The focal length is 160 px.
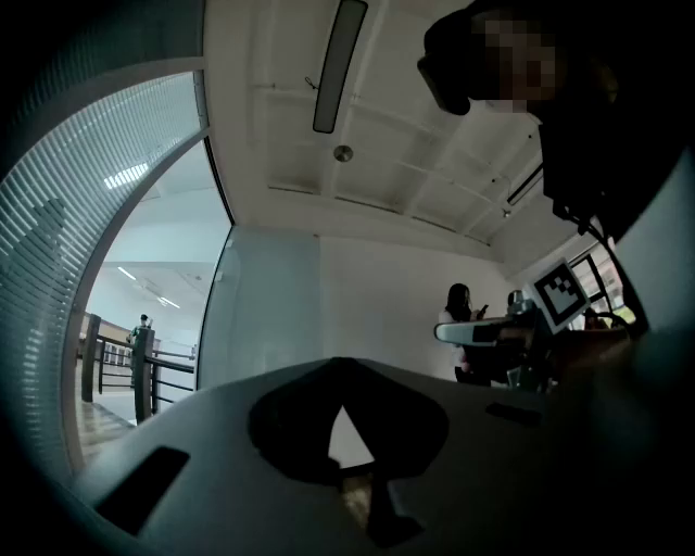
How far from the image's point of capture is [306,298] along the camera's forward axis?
1312 mm

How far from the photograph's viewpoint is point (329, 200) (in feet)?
8.698

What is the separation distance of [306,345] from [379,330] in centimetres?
64.6

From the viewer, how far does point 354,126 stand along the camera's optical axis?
175.3 centimetres

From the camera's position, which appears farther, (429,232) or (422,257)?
(429,232)

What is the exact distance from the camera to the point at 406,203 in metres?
2.737

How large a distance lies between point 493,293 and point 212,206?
499.7 cm

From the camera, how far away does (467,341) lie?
0.180 meters

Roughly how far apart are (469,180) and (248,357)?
3.892 metres

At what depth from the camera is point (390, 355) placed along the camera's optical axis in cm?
133.0

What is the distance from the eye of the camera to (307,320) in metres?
1.233

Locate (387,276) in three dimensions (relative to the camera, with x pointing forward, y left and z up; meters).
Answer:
(1.730, -0.421, 0.027)

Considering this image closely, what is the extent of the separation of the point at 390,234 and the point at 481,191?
2.085 metres

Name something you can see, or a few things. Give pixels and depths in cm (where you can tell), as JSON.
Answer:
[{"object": "person", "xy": [458, 303], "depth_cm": 142.9}, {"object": "railing", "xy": [121, 369]}, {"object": "glass door", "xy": [270, 311]}, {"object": "open doorway", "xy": [162, 277]}]

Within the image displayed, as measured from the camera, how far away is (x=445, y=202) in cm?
276.0

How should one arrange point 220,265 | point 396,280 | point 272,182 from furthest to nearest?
point 272,182
point 396,280
point 220,265

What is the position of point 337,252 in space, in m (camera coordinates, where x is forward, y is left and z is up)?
(1.664, 0.111, 0.272)

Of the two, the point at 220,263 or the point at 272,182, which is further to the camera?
the point at 272,182
